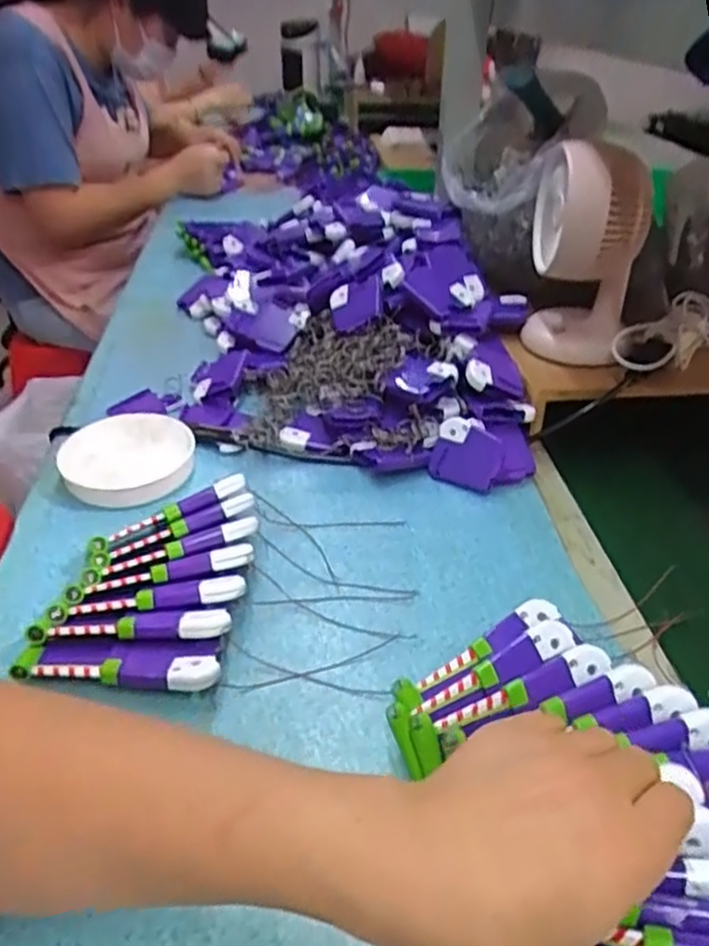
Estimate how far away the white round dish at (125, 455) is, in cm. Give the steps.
Opposite edges: (58, 472), (195, 445)
True size ≈ 11.5 cm
Size in pixels = √((195 − 58)² + (472 − 445)²) = 140 px
Focal length ≈ 730 px
Distance from the camera = focal length × true size / size in pixels = 730 × 11.5 / 140 = 60.0 cm
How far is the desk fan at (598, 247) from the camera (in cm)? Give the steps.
Opposite edges: (603, 141), (567, 365)
True size ≈ 20.0 cm
Size in pixels = √((603 − 567)² + (365 − 141)²) = 227 px
Distance from the camera = focal length × true size / size in pixels = 730 × 20.0 / 227 = 64.3 cm
